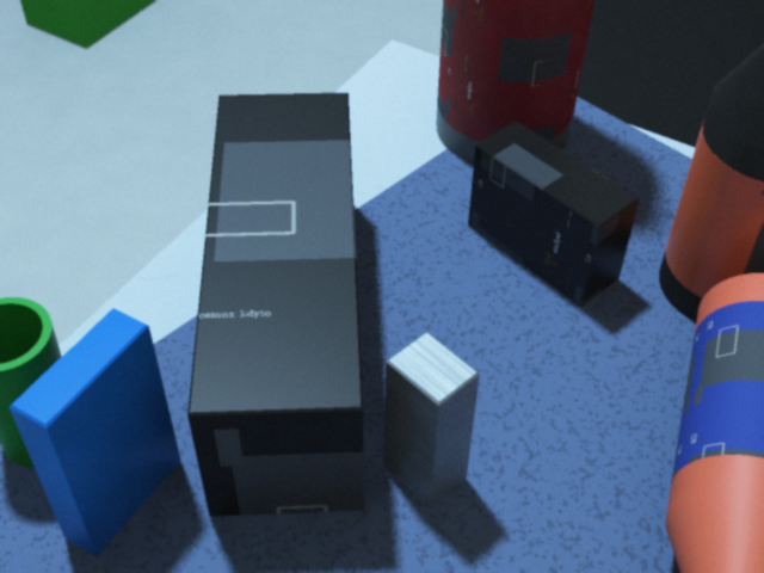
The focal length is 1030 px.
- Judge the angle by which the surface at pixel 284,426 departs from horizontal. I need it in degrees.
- 90 degrees
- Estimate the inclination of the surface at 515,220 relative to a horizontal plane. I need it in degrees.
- 90 degrees
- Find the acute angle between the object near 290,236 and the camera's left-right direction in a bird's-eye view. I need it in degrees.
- 87 degrees
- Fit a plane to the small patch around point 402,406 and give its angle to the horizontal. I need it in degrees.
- 90 degrees
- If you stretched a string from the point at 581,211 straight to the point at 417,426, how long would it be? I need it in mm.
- 122mm
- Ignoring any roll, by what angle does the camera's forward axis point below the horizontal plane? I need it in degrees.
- 47 degrees
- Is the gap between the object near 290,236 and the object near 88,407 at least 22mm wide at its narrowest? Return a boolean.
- false
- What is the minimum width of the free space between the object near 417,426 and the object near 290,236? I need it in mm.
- 8mm
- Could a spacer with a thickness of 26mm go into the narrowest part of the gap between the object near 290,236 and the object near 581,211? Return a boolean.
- true
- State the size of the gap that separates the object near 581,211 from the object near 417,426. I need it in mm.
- 98mm
